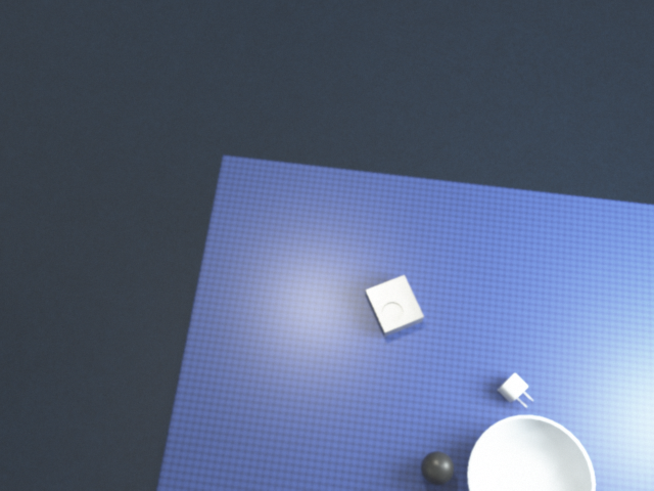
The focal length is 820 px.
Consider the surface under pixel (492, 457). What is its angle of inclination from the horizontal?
36°
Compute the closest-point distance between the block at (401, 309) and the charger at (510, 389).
13.9 centimetres
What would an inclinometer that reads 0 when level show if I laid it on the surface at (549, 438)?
49°
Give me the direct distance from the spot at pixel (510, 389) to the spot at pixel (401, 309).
18.2 centimetres
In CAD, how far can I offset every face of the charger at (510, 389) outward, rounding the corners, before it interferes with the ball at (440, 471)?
11.6 centimetres
